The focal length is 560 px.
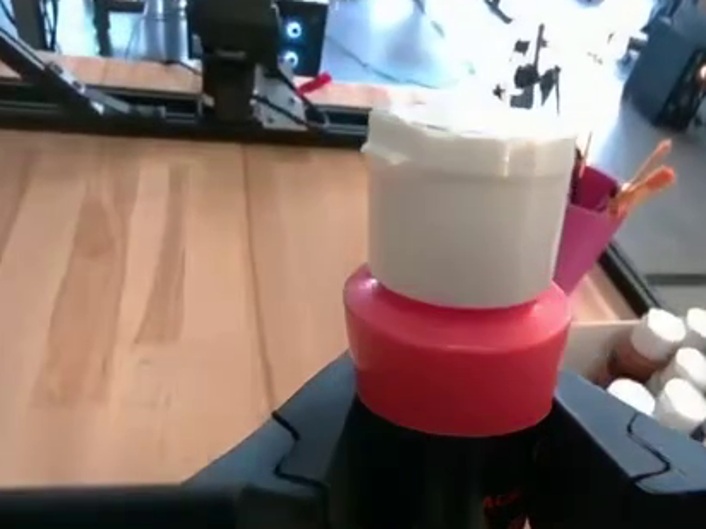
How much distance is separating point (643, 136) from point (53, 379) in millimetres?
3337

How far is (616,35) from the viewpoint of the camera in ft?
12.88

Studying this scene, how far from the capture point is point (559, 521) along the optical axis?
0.263 feet

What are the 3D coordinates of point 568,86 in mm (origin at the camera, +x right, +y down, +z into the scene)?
(1349, -1115, 3417)

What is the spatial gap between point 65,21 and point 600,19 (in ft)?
12.02

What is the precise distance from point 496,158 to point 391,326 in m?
0.03

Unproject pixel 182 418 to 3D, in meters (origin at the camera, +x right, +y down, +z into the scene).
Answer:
(-0.107, 0.098, 0.360)

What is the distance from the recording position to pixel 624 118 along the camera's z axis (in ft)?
10.47

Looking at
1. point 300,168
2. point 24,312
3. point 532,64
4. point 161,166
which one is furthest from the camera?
point 532,64

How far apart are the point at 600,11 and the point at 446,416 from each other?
509.5 centimetres

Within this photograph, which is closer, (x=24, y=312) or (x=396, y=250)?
(x=396, y=250)

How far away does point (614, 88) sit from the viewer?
3.54m

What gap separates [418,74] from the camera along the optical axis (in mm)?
2963

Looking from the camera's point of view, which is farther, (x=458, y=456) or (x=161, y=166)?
(x=161, y=166)

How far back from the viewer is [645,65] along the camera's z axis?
3.25 meters

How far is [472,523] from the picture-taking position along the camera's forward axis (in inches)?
3.04

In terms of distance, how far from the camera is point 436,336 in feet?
0.22

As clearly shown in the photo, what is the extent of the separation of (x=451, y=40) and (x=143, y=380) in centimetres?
353.2

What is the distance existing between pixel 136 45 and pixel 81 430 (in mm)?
2413

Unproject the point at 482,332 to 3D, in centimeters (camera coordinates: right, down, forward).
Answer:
(1.6, 0.8, 6.8)

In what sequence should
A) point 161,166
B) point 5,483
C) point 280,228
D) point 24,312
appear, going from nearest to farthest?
point 5,483
point 24,312
point 280,228
point 161,166

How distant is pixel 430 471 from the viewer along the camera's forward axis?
74mm
